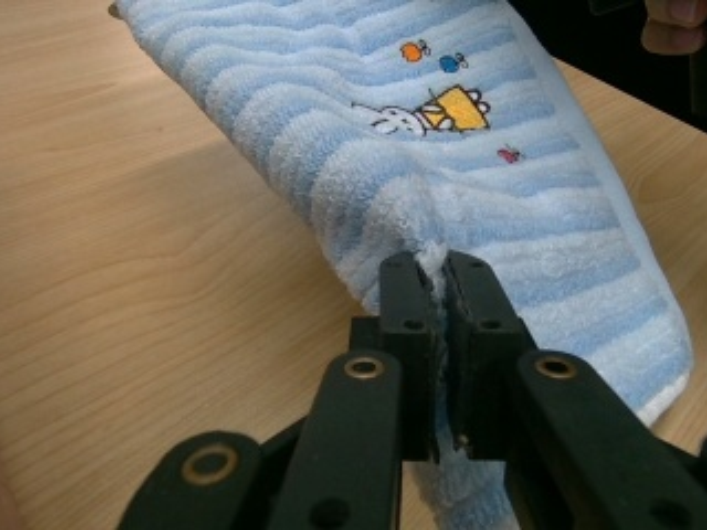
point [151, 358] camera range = 18.9 cm
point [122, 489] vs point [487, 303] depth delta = 7.3 cm
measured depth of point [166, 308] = 20.4 cm
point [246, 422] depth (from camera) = 17.3 cm
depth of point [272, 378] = 18.5 cm
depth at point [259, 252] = 22.8 cm
